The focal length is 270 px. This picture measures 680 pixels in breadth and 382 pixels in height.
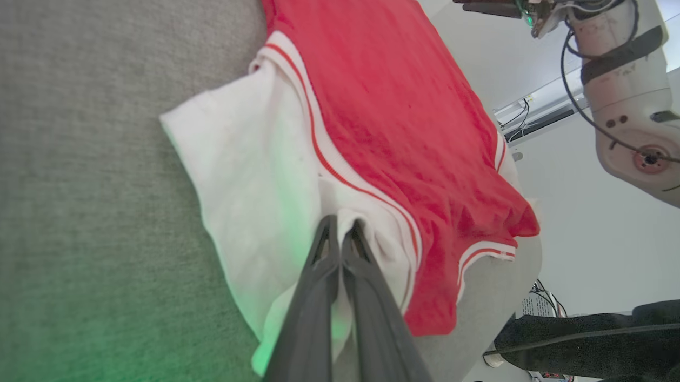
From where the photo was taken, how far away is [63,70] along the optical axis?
76 mm

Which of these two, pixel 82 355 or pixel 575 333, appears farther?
pixel 575 333

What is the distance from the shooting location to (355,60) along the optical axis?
6.67 inches

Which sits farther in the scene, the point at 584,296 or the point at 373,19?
the point at 584,296

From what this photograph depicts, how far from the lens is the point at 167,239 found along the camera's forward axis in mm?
84

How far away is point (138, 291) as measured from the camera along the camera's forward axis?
75 millimetres

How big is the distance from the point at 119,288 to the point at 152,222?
2.0 centimetres

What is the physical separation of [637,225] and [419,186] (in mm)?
1268

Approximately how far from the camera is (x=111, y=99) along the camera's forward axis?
0.082 meters

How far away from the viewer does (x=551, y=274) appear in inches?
42.73

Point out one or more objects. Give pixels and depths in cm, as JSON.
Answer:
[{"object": "garment", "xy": [406, 120], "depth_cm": 19.0}]

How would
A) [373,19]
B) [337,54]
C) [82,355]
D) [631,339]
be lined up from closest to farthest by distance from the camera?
[82,355]
[337,54]
[373,19]
[631,339]

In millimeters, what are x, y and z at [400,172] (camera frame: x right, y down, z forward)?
(37, -12, 164)

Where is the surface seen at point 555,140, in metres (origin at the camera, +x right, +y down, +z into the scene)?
(0.934, -0.217, 1.118)

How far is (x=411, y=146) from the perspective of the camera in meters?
0.180

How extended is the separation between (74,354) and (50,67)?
81mm

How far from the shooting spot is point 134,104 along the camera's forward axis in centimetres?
8.6
